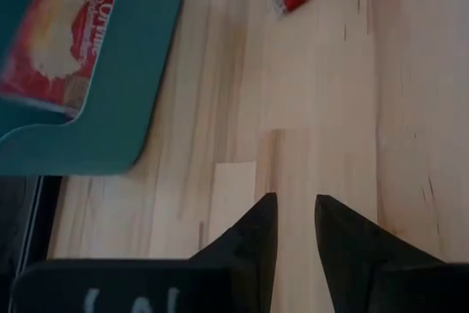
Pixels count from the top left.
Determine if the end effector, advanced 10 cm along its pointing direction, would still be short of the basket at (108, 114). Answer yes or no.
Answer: Yes.
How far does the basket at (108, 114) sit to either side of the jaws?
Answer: 6.4 in to the left.
